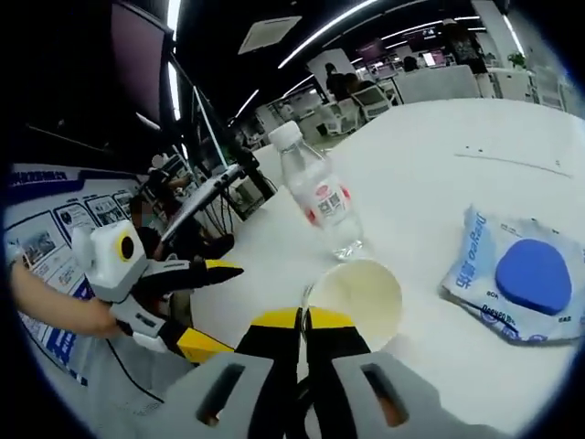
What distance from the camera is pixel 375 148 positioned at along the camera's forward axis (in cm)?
48.1

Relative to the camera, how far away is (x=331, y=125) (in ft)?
9.204

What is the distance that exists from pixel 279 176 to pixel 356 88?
1783mm

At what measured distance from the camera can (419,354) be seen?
0.365 feet

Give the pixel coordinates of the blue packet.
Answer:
(521, 274)

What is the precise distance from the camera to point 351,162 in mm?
484

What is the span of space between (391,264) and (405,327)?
79 mm

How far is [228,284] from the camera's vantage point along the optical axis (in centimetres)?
34.2

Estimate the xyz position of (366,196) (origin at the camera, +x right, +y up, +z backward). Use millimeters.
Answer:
(116, 48, -332)

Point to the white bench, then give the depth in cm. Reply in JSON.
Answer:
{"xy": [439, 155], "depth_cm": 29.9}

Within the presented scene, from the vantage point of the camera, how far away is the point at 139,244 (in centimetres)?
16.3

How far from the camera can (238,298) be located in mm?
294

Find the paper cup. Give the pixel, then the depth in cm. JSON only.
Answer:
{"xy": [358, 291], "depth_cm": 11.2}

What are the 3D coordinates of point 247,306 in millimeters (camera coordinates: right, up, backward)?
(-84, -130, -269)

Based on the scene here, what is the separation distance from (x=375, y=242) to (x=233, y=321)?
0.238 meters

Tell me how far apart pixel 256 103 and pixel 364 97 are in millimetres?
3402

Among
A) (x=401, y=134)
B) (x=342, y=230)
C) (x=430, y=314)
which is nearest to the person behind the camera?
(x=430, y=314)

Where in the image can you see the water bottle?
[322,195]

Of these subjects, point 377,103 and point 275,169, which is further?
point 377,103

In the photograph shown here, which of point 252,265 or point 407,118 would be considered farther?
point 407,118

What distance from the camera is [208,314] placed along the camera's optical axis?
0.977 ft
